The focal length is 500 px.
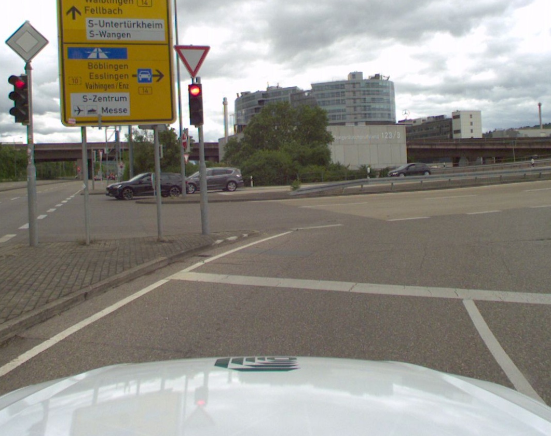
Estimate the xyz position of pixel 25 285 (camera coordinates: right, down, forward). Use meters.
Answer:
(-3.07, 0.79, 6.08)

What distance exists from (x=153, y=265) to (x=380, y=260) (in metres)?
3.54

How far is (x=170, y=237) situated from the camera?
10.9 m

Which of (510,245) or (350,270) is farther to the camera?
(510,245)

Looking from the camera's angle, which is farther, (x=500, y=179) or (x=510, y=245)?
(x=500, y=179)

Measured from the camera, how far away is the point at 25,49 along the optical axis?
31.0 feet

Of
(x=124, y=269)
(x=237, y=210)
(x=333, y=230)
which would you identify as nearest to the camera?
(x=124, y=269)

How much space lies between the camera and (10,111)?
357 inches

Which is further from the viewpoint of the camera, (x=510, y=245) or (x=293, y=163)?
(x=293, y=163)

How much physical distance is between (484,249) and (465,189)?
19217 millimetres

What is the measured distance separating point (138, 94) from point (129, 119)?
538 millimetres

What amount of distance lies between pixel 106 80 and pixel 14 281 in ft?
22.7

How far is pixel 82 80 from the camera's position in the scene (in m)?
9.62

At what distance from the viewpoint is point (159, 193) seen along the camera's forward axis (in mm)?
27657

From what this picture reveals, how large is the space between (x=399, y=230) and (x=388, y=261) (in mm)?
3887

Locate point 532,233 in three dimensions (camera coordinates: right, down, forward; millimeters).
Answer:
(5371, 279, 11037)

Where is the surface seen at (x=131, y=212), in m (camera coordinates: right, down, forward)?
(-5.46, -0.22, 18.62)

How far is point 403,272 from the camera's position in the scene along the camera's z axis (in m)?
7.32

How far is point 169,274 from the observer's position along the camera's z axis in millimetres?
7296

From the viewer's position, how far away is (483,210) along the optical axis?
1626 cm

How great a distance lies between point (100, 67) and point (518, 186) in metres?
24.3

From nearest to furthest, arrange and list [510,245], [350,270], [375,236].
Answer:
[350,270], [510,245], [375,236]

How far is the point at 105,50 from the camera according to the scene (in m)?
9.68
